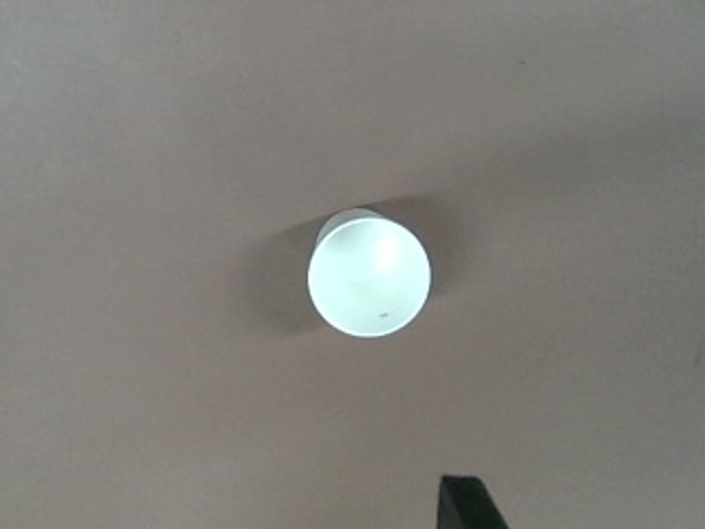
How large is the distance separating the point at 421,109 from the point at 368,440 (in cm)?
25.5

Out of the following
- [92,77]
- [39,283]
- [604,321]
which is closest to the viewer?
[92,77]

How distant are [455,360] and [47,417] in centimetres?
31.5

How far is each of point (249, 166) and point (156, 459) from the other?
0.24 m

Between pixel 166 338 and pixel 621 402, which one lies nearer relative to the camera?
pixel 166 338

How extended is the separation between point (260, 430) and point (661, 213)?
335mm

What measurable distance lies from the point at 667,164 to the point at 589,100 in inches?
2.91

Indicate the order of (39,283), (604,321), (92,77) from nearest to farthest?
(92,77) → (39,283) → (604,321)

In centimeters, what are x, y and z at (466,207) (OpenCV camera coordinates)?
(8.0, -4.2, 60.6)

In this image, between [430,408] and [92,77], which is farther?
[430,408]

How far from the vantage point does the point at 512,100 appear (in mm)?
588

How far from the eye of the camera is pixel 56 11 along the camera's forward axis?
542mm

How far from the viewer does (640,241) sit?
624 mm

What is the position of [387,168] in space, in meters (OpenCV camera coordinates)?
(0.024, -0.069, 0.593)

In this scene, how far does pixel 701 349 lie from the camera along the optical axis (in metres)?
0.65

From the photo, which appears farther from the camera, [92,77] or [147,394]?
[147,394]

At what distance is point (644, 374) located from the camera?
652 millimetres

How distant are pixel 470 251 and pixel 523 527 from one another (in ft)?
0.75

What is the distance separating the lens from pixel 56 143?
56.6cm

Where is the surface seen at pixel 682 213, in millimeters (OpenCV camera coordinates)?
(234, -38, 621)

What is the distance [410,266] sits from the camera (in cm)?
52.9

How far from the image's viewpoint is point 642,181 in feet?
2.01

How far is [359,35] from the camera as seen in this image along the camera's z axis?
566mm
